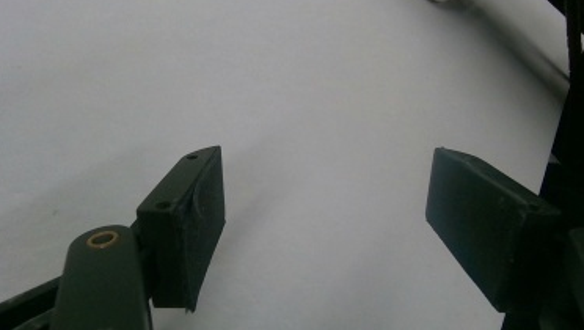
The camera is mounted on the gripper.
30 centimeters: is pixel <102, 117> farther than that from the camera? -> Nope.
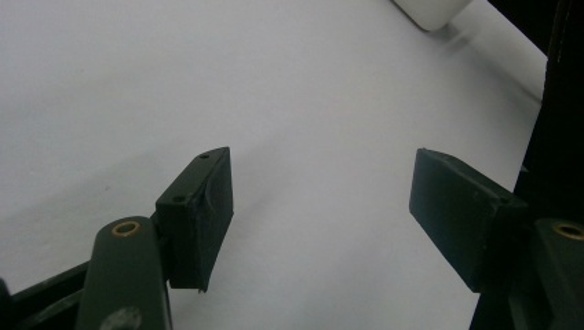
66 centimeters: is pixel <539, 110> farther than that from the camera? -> Nope.
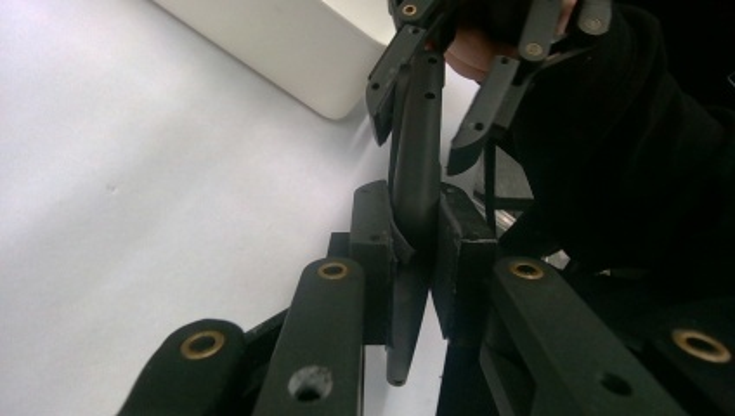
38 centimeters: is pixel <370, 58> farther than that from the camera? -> Nope.
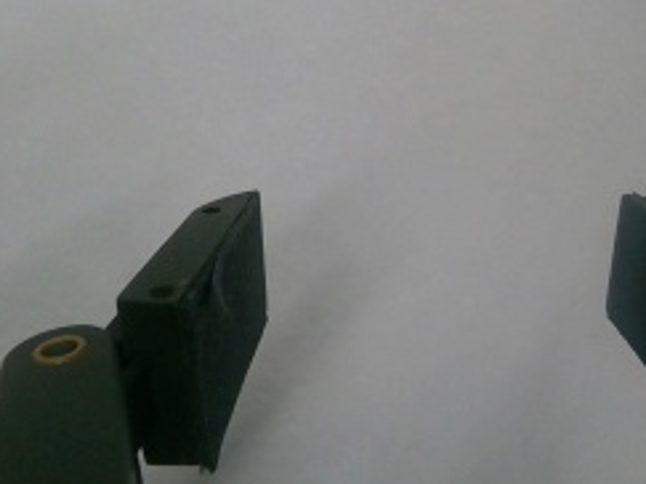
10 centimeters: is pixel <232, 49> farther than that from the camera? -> Yep.
